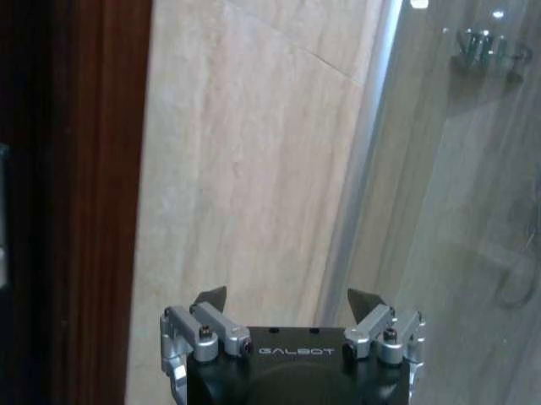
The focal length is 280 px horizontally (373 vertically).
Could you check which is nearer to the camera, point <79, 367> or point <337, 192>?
Point <79, 367>

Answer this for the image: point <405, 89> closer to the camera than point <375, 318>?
No

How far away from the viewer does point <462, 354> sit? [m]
0.546 m

